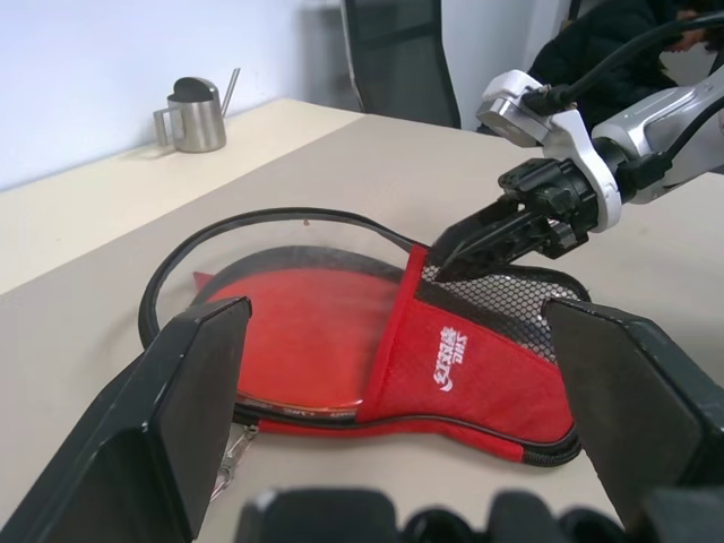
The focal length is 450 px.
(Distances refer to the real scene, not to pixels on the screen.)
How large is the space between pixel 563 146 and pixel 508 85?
0.052 meters

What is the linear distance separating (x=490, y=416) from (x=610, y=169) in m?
0.172

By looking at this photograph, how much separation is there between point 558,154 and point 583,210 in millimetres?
41

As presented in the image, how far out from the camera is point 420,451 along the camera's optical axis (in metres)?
0.259

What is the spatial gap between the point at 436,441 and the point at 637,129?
0.772 ft

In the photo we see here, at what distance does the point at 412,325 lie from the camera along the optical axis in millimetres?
287

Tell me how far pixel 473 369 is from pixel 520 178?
123 mm

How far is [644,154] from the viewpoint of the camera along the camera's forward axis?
0.925 ft

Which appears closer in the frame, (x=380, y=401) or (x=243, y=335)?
(x=243, y=335)

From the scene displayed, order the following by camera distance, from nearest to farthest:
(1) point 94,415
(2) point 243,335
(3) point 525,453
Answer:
(1) point 94,415 < (2) point 243,335 < (3) point 525,453

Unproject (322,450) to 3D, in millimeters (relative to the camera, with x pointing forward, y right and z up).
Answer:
(255, -21, -101)

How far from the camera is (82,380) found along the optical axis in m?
0.298

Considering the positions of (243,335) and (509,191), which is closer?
(243,335)

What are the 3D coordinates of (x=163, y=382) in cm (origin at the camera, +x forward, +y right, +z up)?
(6.3, -2.8, -1.5)

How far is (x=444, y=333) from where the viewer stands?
0.285 meters

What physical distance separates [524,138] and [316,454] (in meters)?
0.235

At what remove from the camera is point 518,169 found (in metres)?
0.291

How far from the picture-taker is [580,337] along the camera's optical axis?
8.7 cm

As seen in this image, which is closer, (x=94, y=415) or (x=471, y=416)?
(x=94, y=415)

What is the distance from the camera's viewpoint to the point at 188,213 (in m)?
0.503

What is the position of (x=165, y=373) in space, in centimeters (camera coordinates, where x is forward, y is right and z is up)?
(6.4, -2.8, -1.4)

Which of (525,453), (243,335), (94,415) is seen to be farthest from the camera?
(525,453)

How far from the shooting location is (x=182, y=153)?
2.209ft
